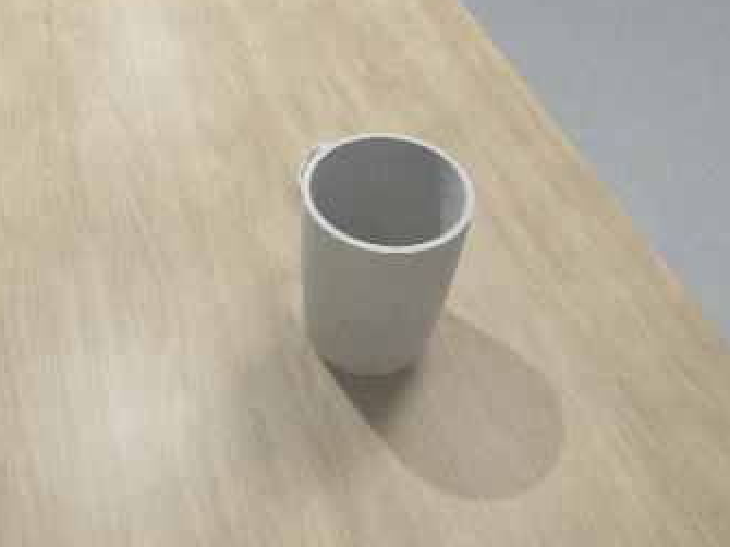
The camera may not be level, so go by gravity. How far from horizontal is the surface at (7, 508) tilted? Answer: 0°
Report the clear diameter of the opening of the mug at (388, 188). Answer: 3.1 inches
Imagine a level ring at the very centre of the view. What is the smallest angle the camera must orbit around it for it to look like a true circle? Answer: 41°
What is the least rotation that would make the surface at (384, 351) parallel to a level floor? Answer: 85°
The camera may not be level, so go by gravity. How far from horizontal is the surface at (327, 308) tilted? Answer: 87°
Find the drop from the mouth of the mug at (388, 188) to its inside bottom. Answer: 4.1 inches
